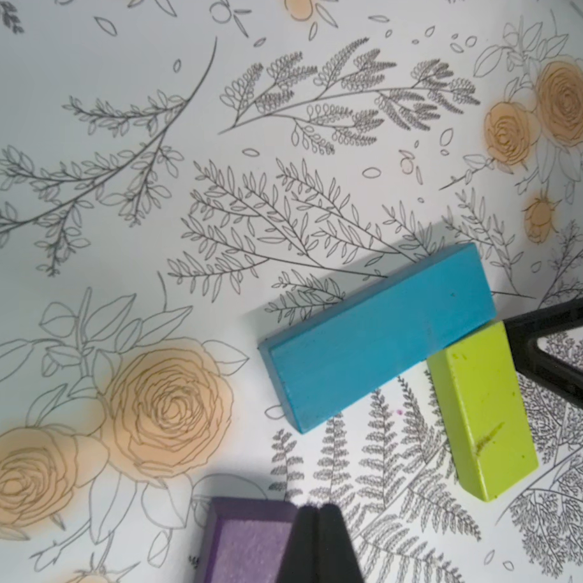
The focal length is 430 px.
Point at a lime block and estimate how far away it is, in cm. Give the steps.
Location: (485, 417)
Endpoints: (464, 338), (504, 492)
Size in pixels = sqrt((504 - 464)^2 + (492 - 338)^2) = 159 px
True size: about 6.0 cm
Depth = focal length * true size / size in pixels = 430 * 6.0 / 159 = 16.2 cm
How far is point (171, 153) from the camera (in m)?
0.137
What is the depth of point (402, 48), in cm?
17.1
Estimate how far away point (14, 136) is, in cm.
12.1
